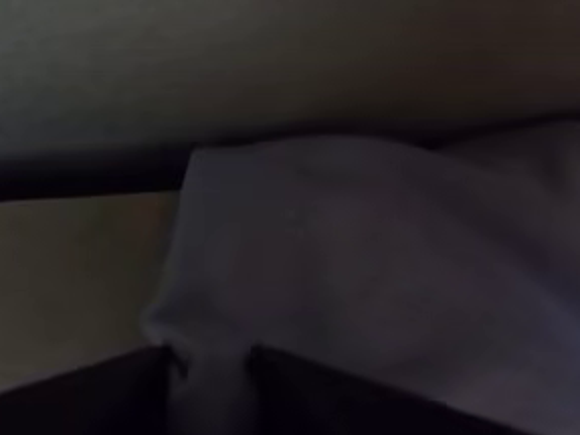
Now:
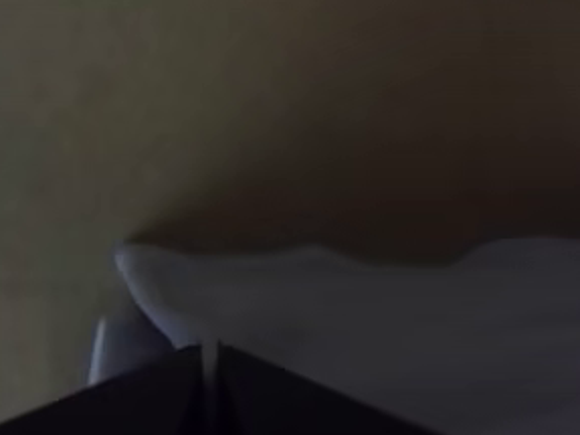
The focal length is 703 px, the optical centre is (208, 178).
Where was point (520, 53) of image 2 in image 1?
out of view
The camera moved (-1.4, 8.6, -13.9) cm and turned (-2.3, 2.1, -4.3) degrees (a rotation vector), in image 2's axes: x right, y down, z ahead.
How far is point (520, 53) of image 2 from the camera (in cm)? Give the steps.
Same point in image 1: out of view, so can't triangulate
Estimated depth ≈ 30.2 cm
